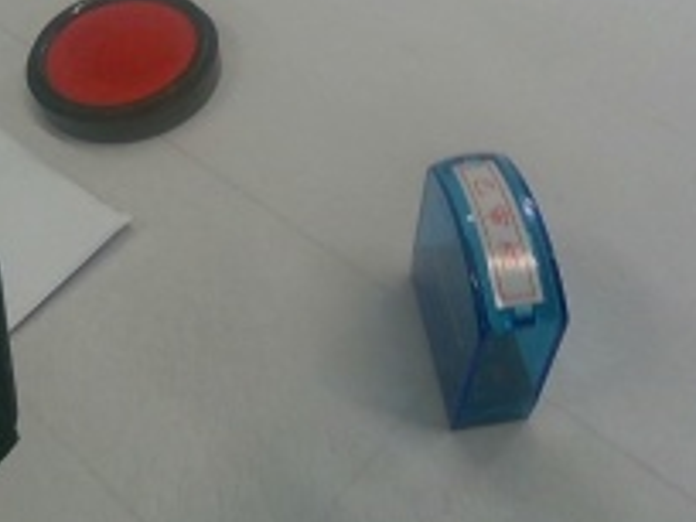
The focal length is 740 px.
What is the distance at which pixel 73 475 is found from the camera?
191 mm

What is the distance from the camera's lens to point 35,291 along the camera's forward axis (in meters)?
0.220

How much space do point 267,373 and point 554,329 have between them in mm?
83

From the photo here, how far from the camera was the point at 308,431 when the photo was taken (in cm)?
19.7

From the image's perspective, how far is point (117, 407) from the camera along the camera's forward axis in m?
0.201

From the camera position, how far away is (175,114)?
250 mm

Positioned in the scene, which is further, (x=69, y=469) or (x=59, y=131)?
(x=59, y=131)

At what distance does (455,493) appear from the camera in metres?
0.188

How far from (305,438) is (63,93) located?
0.145 m

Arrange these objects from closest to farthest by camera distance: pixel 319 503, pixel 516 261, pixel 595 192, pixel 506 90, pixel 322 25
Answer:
pixel 516 261
pixel 319 503
pixel 595 192
pixel 506 90
pixel 322 25

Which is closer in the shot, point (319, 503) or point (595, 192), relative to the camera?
point (319, 503)

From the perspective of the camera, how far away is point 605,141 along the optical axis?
248mm

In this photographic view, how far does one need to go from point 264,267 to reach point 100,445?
6.8 cm

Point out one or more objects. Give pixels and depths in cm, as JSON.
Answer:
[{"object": "stamp", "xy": [493, 288], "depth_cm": 15.6}]

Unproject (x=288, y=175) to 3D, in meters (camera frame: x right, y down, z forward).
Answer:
(-0.020, -0.028, 0.243)

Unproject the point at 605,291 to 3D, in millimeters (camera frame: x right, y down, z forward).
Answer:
(74, 9, 218)

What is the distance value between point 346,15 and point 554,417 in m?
0.171

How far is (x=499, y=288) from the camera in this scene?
0.511 feet
